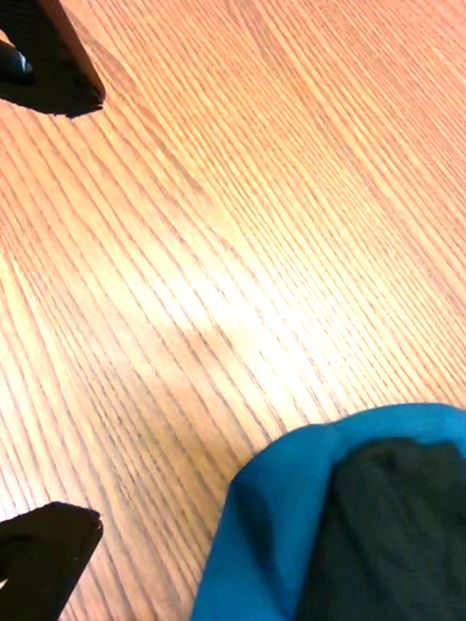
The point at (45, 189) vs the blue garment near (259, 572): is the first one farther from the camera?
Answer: yes
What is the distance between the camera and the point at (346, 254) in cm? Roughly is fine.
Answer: about 23 cm
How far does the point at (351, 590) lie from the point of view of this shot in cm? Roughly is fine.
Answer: about 18 cm
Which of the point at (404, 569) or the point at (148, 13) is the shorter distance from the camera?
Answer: the point at (404, 569)
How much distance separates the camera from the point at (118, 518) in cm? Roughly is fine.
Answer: about 21 cm
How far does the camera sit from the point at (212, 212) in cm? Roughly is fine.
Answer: about 25 cm
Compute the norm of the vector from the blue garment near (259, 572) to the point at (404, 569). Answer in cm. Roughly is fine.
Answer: about 6 cm
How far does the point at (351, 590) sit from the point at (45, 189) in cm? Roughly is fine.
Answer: about 27 cm
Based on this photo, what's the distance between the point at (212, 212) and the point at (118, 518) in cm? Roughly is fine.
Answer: about 17 cm
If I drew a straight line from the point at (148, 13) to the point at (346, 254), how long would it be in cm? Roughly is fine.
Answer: about 22 cm
